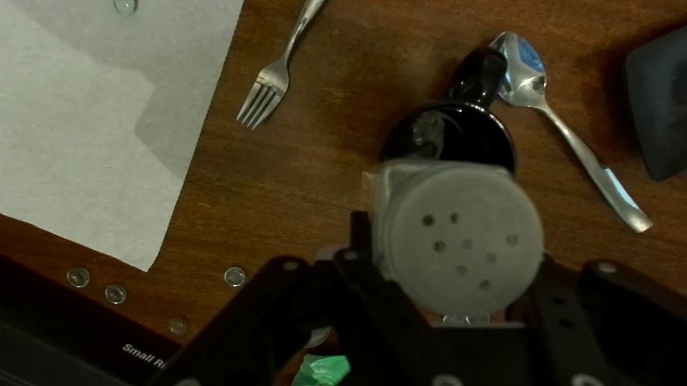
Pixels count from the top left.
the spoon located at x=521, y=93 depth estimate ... 298mm
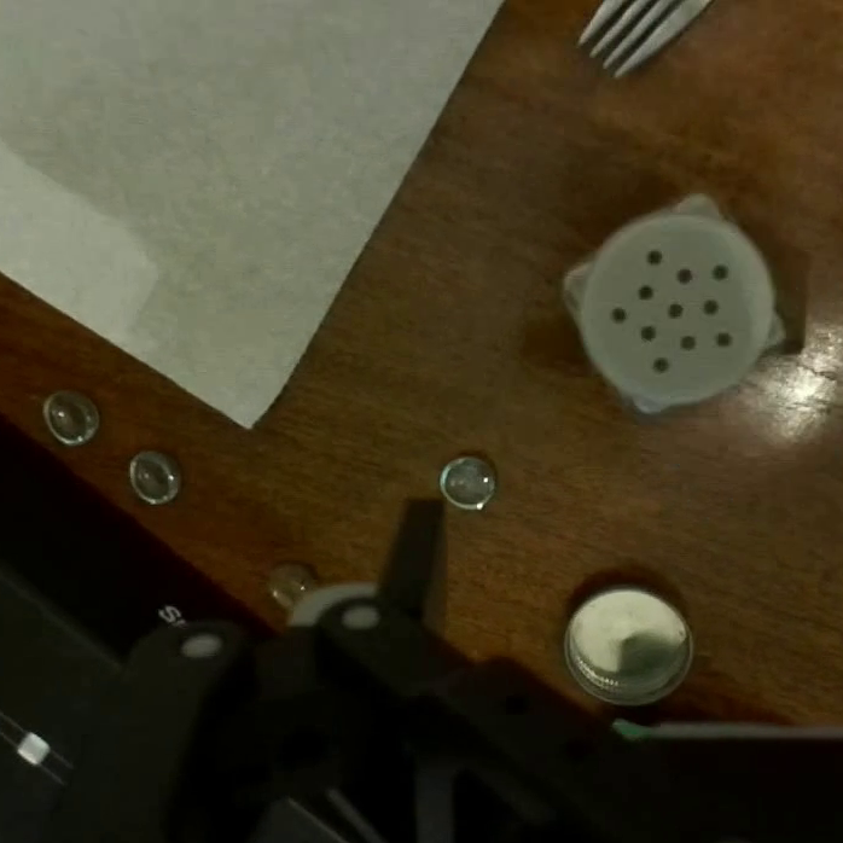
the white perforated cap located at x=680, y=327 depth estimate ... 188mm
